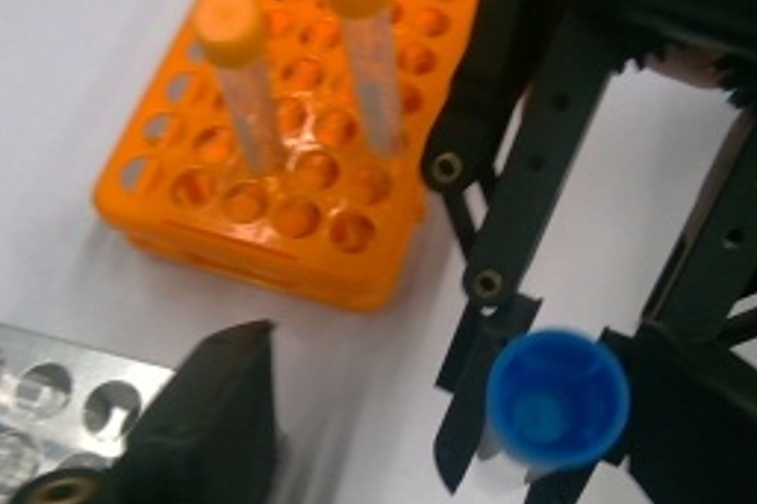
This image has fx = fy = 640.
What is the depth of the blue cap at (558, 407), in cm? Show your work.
Physical span ≈ 2.4 cm
Edge pixels: (558, 328), (558, 470)
Span in the image = 470 - 328 = 142 px
Distance = focal length * physical span / span in the image = 640 * 2.4 / 142 = 10.8 cm
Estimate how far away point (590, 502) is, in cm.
26.1
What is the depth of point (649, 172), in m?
0.318
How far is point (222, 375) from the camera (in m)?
0.086
